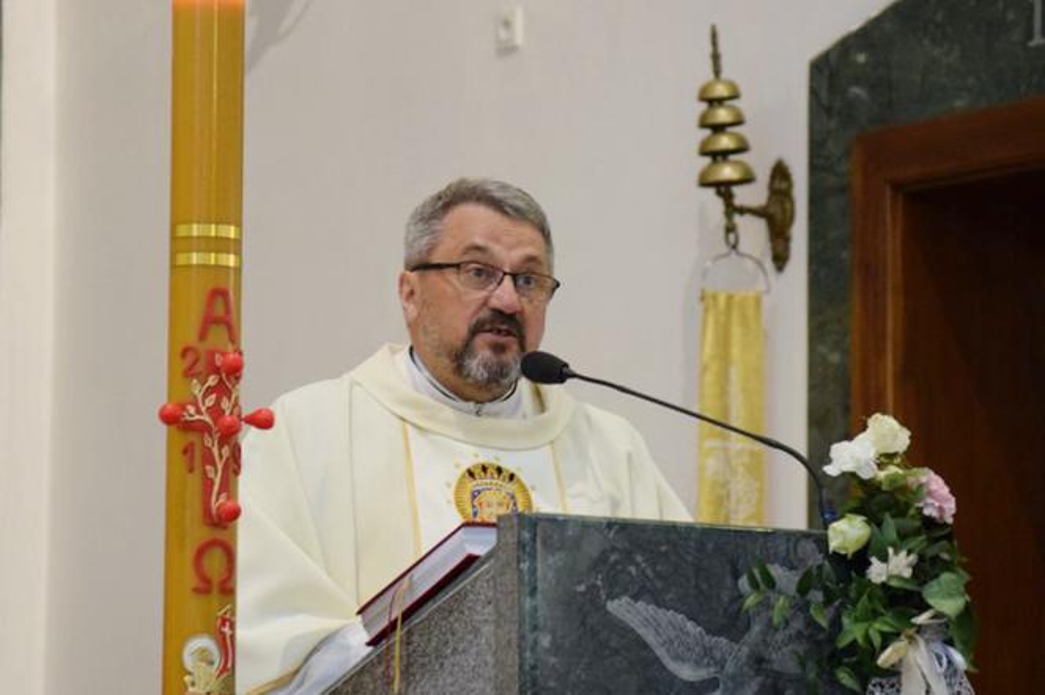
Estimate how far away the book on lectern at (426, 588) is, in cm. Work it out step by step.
Edges: (364, 630), (492, 523)
Real size ≈ 26.5 cm
Size in the image = √((492 - 364)² + (630 - 523)²) = 167 px
Focal length ≈ 4080 px
Depth = focal length · real size / size in the image = 4080 · 26.5 / 167 = 647.4 cm
